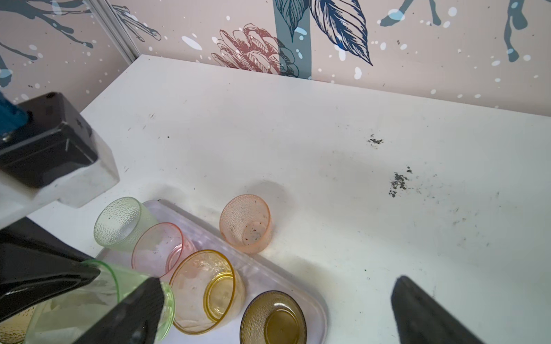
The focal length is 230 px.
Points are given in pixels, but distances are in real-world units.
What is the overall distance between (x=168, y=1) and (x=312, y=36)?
1.302 feet

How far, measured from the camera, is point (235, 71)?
642 millimetres

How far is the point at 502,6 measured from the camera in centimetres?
34.7

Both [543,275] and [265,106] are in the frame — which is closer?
[543,275]

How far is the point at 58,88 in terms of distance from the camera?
0.65 m

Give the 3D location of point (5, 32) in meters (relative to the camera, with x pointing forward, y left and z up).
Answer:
(0.532, 0.631, 0.307)

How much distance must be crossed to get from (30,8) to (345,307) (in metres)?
0.92

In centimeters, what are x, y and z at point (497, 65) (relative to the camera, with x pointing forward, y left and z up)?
(41.1, -40.8, 18.3)

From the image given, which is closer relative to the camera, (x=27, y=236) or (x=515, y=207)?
(x=27, y=236)

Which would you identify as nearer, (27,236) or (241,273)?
(27,236)

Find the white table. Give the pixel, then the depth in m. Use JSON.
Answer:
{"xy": [342, 130], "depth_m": 0.484}

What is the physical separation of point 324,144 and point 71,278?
406 mm

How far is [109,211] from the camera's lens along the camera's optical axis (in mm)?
381

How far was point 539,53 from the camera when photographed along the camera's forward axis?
37.3 centimetres

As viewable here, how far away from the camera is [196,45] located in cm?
66.2

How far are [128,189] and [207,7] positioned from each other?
0.44 metres

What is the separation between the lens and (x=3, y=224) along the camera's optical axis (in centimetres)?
10.9

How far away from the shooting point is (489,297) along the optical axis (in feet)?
1.03
